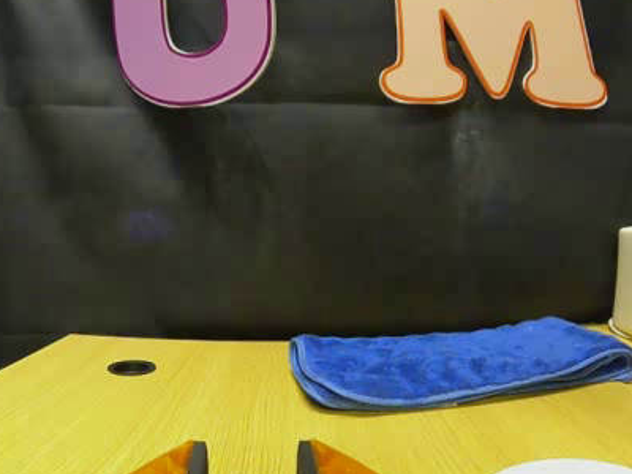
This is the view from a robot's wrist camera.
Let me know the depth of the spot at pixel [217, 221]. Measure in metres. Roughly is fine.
I'd say 0.61 m.
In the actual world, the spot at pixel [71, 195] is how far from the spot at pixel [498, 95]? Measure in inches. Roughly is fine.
Roughly 22 in.
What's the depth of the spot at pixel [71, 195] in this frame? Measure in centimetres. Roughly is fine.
Looks like 58 cm.
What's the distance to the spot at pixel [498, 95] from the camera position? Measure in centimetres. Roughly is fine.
That's 58 cm.
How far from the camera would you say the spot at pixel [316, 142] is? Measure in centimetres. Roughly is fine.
It's about 59 cm away.
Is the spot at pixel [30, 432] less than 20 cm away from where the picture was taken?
nope
